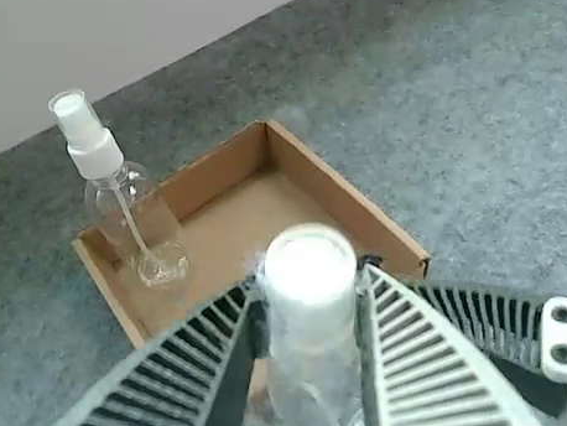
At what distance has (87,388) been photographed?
1.082 ft

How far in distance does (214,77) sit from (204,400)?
1.348 feet

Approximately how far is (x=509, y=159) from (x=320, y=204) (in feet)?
0.441

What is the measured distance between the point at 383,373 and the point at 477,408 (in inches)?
0.65

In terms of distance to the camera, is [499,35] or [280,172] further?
[499,35]

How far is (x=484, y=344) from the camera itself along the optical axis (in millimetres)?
150

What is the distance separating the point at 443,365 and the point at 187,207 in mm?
304

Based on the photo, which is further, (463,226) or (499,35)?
(499,35)

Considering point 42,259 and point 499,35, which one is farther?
point 499,35

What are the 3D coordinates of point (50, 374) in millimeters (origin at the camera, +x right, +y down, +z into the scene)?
(-139, 96, 337)

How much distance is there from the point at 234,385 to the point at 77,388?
25.7 centimetres

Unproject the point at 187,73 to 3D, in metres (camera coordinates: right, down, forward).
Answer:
(-0.083, -0.121, 0.482)

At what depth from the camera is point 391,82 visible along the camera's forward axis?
17.47 inches

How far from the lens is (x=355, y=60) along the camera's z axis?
0.465 meters

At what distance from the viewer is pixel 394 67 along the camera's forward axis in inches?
17.88

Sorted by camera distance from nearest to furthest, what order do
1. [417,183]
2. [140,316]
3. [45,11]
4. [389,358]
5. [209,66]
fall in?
[389,358], [140,316], [417,183], [45,11], [209,66]

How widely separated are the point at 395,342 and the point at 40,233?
356 mm

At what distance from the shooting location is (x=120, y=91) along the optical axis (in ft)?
1.576

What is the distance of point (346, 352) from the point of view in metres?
0.131

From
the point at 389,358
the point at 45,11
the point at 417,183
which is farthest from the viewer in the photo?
the point at 45,11

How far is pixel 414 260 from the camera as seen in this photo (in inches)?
12.10

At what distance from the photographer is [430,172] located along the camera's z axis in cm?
38.6

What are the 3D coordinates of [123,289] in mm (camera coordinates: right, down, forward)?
(-102, 48, 357)
